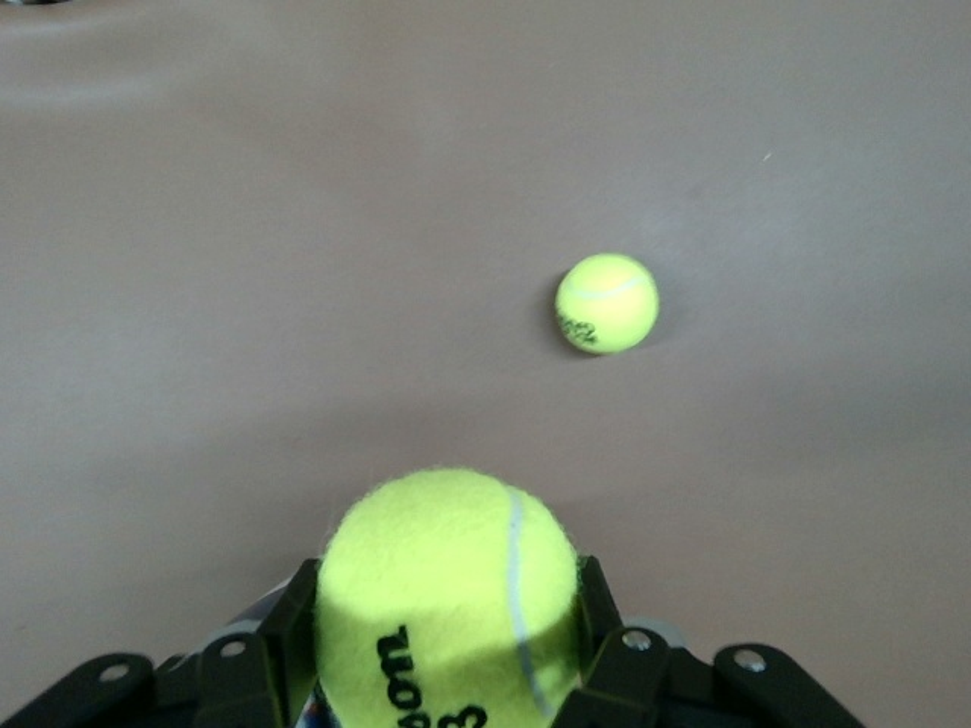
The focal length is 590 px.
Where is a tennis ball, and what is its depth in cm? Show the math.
Position in the image: (449, 577)
Endpoints: (317, 598), (575, 598)
Span in pixels = 575 − 317 = 258 px
True span ≈ 5.9 cm
Distance from the camera = focal length × true span ÷ span in pixels = 590 × 5.9 ÷ 258 = 13.5 cm
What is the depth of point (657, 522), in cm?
44.5
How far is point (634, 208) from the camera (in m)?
0.432
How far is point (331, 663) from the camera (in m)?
0.128
